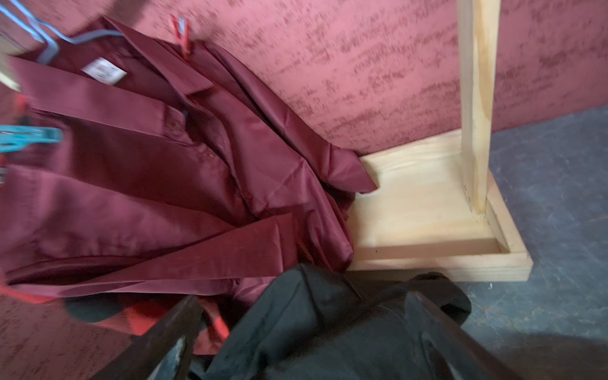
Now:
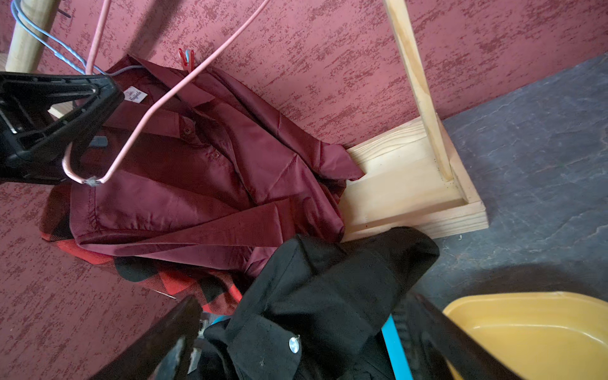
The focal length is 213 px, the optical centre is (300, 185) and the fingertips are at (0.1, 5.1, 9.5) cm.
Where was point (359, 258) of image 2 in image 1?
[382, 322]
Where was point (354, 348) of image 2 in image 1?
out of view
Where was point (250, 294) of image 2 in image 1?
[239, 331]
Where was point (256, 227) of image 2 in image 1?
[252, 252]
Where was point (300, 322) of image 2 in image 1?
out of view
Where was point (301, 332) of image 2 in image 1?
out of view
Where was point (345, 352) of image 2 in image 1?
out of view
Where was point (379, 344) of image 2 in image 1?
out of view
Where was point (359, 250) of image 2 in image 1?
[382, 308]
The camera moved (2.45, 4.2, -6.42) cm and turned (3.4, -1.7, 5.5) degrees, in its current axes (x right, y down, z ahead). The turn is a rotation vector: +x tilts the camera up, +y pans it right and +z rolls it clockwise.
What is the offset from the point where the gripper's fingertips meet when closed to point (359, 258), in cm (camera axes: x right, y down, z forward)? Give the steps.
Match in image 1: (382, 322)
Lens distortion: small
Without the rotation = (382, 322) rotated by (-3.4, 1.7, -5.5) degrees = (407, 333)
Parallax in y = 333 − 258 = 75 px
Pixels from centre = 333 − 185 = 148 px
Depth = (focal length × move down − pixels from centre × move ahead) ÷ parallax = (213 × 4.2 − 148 × (-6.42)) ÷ 75 = (894.6 − (-950.16)) ÷ 75 = 1844.76 ÷ 75 = 24.6 cm
Right of the camera ≈ 6.8 cm
Down from the camera ≈ 7.8 cm
From the fingertips = (right, down, depth) − fingertips = (6.8, 7.8, 24.6) − (0.1, 5.1, 9.5) = (6.7, 2.7, 15.1) cm
If I closed now, would that point be between the fingertips? no
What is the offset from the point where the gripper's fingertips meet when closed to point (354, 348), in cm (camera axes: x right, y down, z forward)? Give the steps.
Match in image 1: out of view, so can't triangulate
Depth by eye ≈ 22.8 cm
Right of the camera ≈ 5.8 cm
Down from the camera ≈ 16.3 cm
From the fingertips = (right, down, depth) − fingertips = (5.8, 16.3, 22.8) − (0.1, 5.1, 9.5) = (5.7, 11.2, 13.3) cm
If I closed now, would that point be between the fingertips? no
